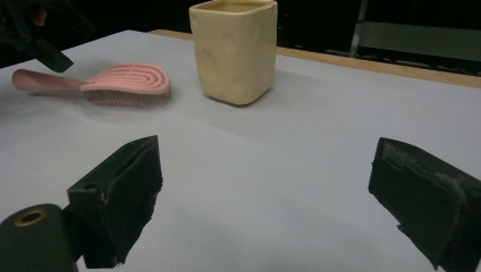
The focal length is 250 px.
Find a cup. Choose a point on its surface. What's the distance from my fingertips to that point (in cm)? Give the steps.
Where the fingertips would meet: pixel (259, 154), depth ~ 11.2 cm
Cup: pixel (235, 48), depth ~ 26.0 cm
Ahead = object depth - fingertip depth = 26.0 - 11.2 = 14.8 cm
Right of the fingertips ~ -1.3 cm
Down from the fingertips ~ -10.2 cm
Distance = sqrt(ahead**2 + right**2 + down**2) = sqrt(14.8**2 + (-1.3)**2 + (-10.2)**2) = 18.0 cm
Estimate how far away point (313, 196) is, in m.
0.200
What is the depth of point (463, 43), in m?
1.281
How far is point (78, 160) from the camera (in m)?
0.248
